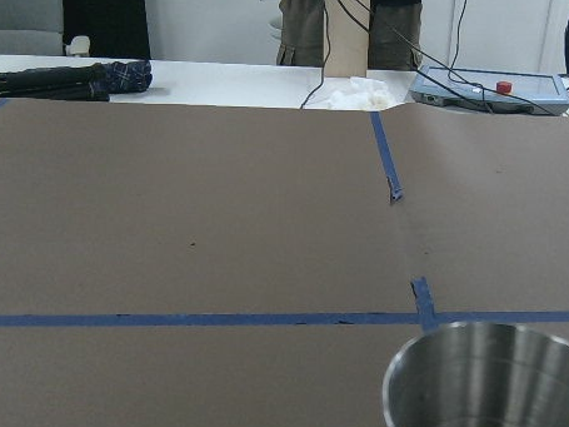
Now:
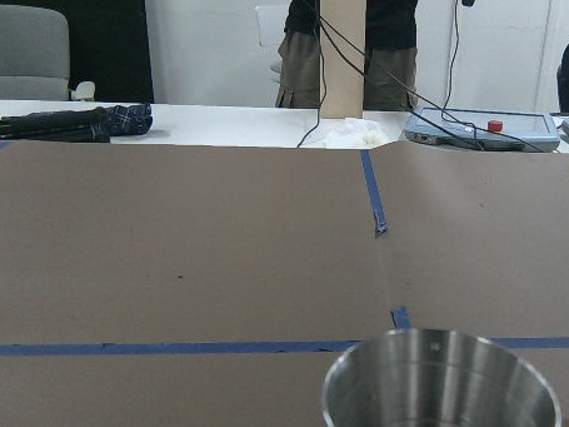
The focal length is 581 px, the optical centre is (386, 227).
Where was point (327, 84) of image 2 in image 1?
[331, 41]
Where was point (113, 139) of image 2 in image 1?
[112, 97]
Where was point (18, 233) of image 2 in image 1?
[22, 197]
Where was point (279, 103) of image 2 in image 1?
[280, 60]
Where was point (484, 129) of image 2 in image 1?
[493, 90]
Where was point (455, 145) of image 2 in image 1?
[464, 107]
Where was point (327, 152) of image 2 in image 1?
[334, 113]
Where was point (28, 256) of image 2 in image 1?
[34, 221]
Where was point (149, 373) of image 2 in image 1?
[167, 346]
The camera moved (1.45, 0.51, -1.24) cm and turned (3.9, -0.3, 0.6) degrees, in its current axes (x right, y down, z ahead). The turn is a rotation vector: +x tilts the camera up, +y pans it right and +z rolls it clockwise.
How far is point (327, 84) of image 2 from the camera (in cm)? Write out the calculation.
Match in image 1: (331, 41)
Lens distortion: small
Without the rotation = (331, 41) rotated by (-3.9, 0.3, -0.6) degrees = (333, 84)
Parallax in x = 333 - 327 = 6 px, too small to triangulate
Estimated depth ≈ 124.0 cm
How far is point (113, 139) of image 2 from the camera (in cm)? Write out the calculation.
Match in image 1: (112, 97)
Lens distortion: small
Without the rotation = (112, 97) rotated by (-3.9, 0.3, -0.6) degrees = (118, 141)
Parallax in x = 118 - 113 = 5 px, too small to triangulate
Estimated depth ≈ 103.1 cm
